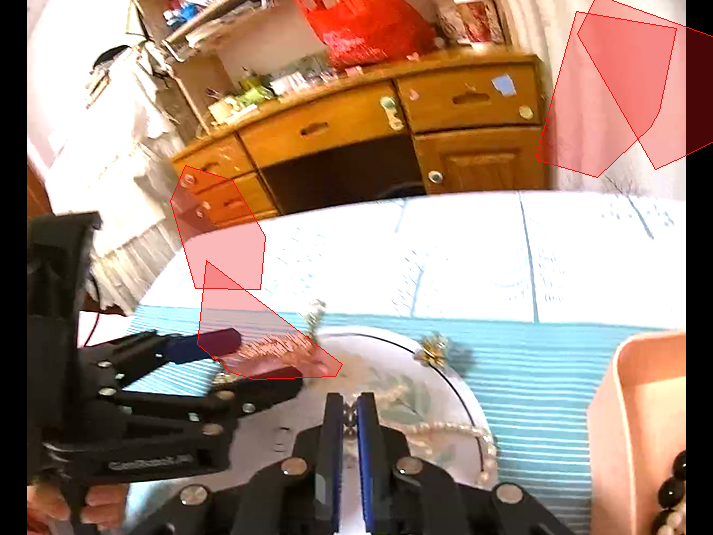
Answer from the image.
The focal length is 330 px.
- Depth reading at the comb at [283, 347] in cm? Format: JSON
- {"answer_cm": 22.1}
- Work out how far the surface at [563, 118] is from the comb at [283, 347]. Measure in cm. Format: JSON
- {"answer_cm": 66.3}
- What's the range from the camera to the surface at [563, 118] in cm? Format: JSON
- {"answer_cm": 51.0}
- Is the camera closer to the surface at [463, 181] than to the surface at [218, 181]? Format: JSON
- {"answer": true}
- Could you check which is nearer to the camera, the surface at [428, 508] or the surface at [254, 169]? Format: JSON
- {"answer": "surface at [428, 508]"}
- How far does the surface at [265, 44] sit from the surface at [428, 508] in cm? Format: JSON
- {"answer_cm": 154.3}
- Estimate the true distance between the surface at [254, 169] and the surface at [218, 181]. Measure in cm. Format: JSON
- {"answer_cm": 16.2}
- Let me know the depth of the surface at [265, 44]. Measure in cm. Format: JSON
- {"answer_cm": 112.9}
